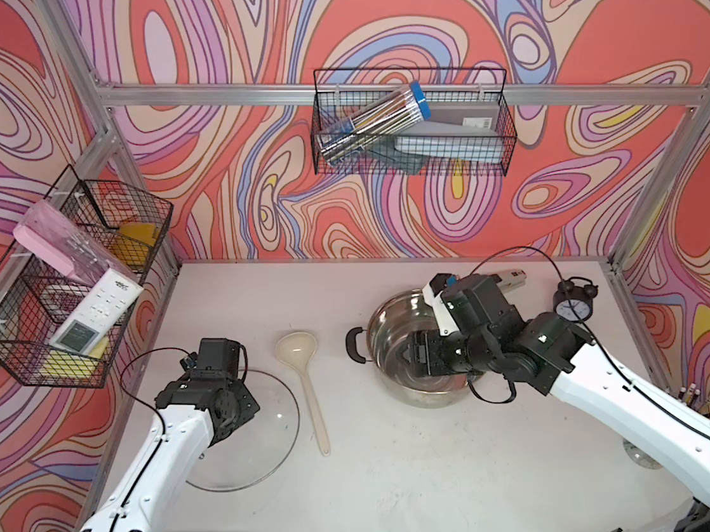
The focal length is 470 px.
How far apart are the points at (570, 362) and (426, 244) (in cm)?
77.9
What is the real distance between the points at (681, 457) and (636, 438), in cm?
4.0
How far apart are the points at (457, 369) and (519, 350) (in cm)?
14.8
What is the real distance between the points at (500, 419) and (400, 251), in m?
0.521
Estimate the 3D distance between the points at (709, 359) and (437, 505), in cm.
62.1
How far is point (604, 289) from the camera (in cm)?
118.1
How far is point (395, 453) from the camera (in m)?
0.910
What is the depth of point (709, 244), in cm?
91.8
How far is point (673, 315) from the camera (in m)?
1.047
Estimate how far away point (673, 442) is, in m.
0.440
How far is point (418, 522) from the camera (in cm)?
82.7
